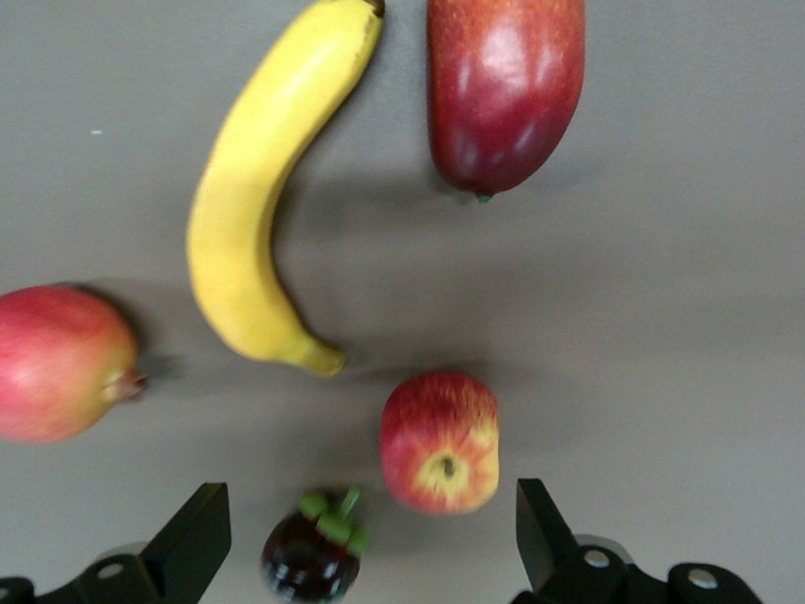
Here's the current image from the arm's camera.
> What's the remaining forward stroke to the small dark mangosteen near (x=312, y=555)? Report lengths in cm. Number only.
12.0
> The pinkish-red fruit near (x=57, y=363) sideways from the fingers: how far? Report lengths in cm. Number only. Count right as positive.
-15.3
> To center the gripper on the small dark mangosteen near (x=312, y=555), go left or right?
left
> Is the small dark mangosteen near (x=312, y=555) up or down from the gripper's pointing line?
down
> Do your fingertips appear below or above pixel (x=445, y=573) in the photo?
above
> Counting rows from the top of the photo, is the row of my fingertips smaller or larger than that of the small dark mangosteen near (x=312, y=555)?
smaller
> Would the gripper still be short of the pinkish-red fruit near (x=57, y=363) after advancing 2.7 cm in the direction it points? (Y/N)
Y
